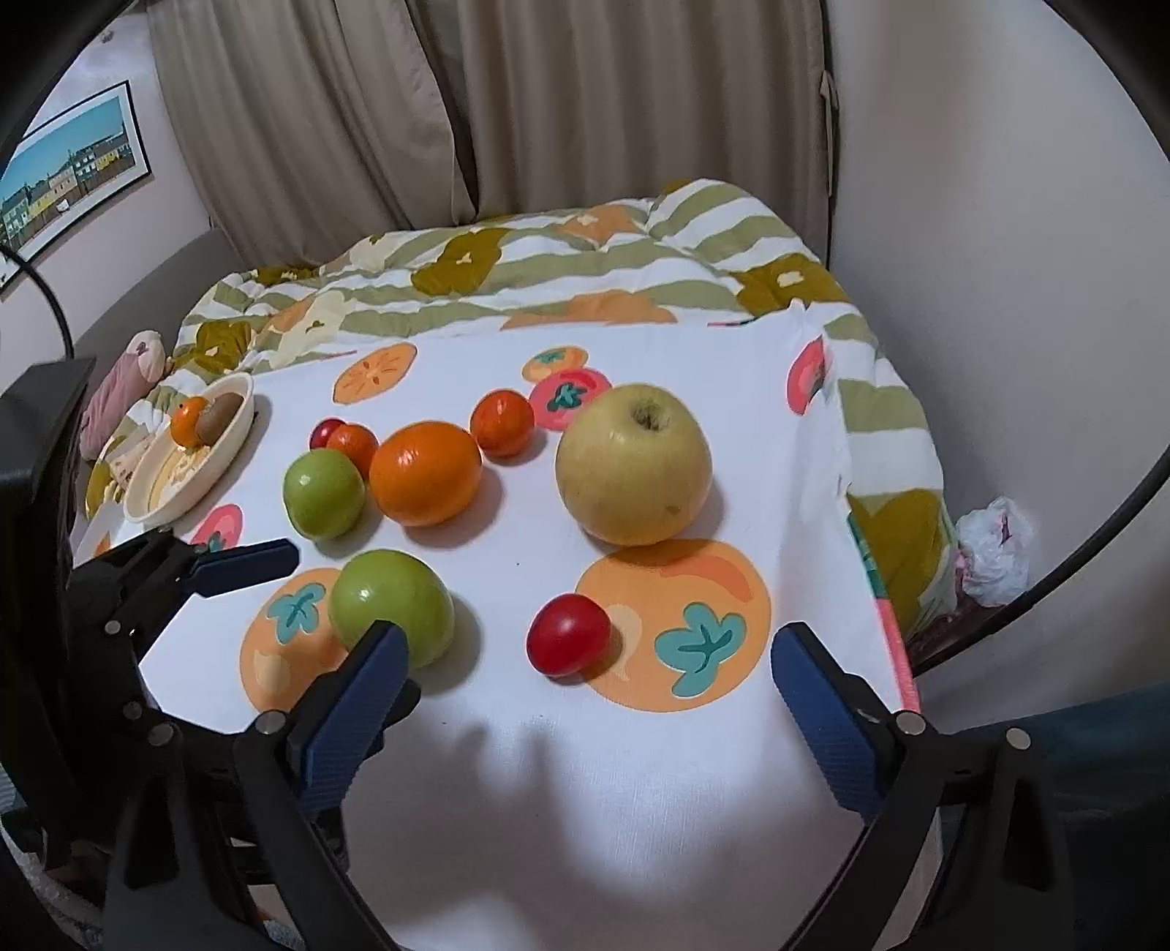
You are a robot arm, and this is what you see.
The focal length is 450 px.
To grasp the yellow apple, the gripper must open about 6.6 cm.
